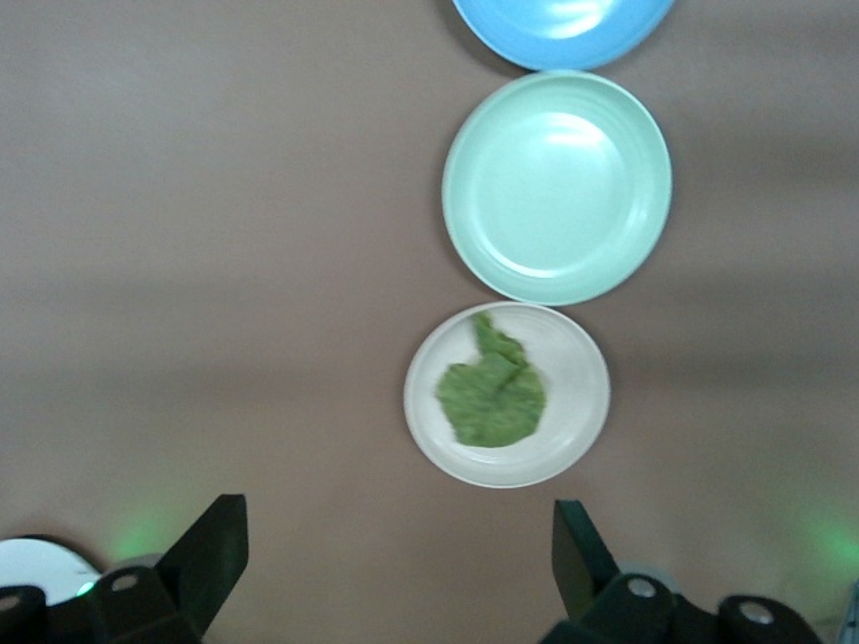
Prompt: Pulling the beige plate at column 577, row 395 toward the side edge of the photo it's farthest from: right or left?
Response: left

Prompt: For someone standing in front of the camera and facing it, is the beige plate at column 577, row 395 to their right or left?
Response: left

